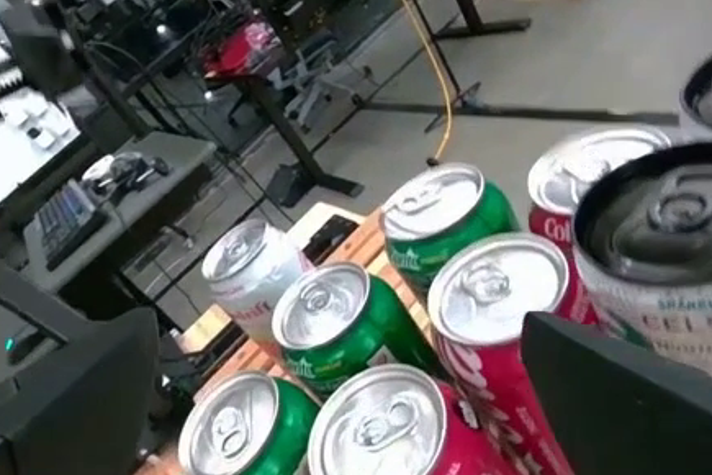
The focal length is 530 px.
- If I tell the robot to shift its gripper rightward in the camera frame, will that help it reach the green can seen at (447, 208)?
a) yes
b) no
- a) yes
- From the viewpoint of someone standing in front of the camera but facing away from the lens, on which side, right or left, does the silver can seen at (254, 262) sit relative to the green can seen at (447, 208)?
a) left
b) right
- a) left
